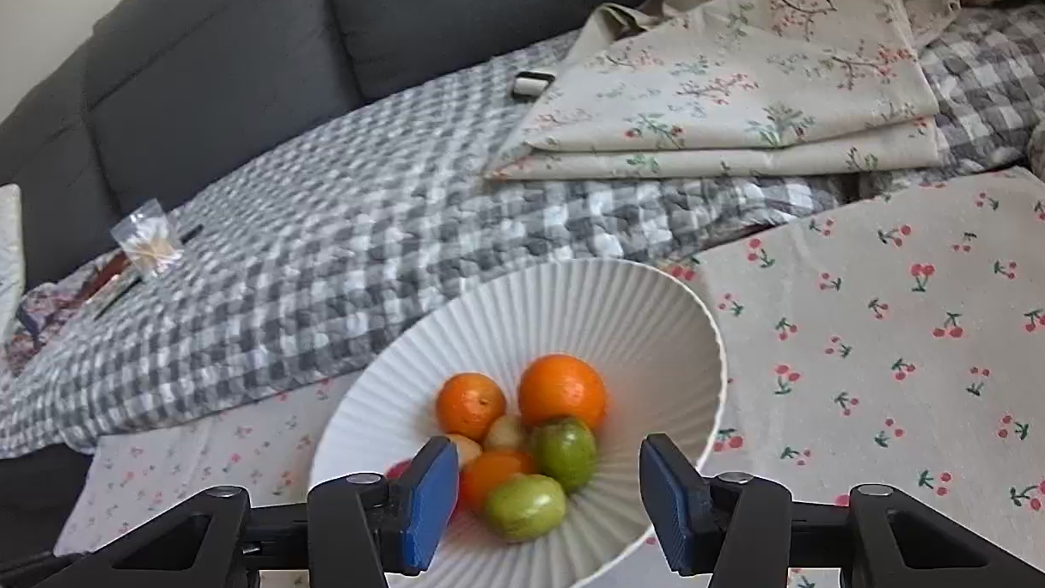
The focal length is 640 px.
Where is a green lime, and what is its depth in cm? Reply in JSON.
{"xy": [565, 444], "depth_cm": 26.8}
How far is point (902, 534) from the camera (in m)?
0.076
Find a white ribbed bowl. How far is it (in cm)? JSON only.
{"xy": [650, 339], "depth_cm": 31.1}
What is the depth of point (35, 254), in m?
1.044
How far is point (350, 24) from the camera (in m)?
0.863
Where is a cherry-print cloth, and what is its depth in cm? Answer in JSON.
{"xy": [951, 344], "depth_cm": 25.1}
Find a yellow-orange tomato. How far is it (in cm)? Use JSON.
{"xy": [493, 468], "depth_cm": 28.5}
